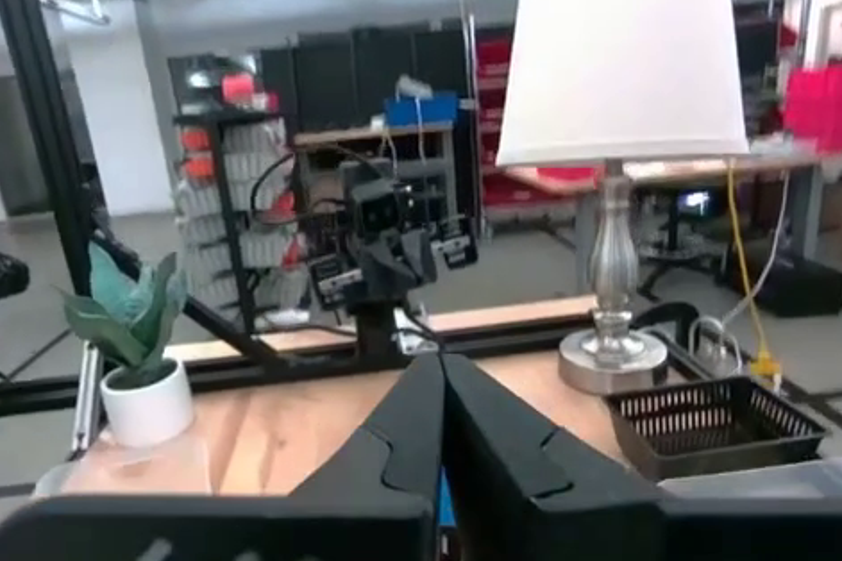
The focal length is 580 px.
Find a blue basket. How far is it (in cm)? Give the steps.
Location: (437, 111)
Edges: (384, 113), (457, 106)
Size in pixels = √((457 − 384)² + (113 − 106)²) = 73 px
Physical size ≈ 54.7 cm
Depth = focal length × physical size ÷ size in pixels = 580 × 54.7 ÷ 73 = 434.6 cm
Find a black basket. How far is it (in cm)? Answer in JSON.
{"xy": [719, 426], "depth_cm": 57.7}
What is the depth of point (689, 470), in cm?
47.4
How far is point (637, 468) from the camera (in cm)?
52.8
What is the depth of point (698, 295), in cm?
298.3
